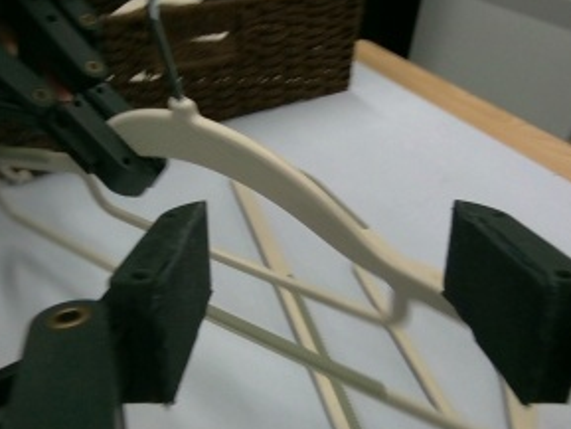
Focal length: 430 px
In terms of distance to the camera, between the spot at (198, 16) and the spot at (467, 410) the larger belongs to the spot at (198, 16).
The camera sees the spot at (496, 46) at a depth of 1.434 metres.
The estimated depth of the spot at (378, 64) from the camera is 0.609 metres.
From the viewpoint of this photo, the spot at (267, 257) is 0.310 metres away.
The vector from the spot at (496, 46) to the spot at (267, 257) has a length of 1.472 metres.
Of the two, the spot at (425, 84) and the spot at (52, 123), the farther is the spot at (425, 84).
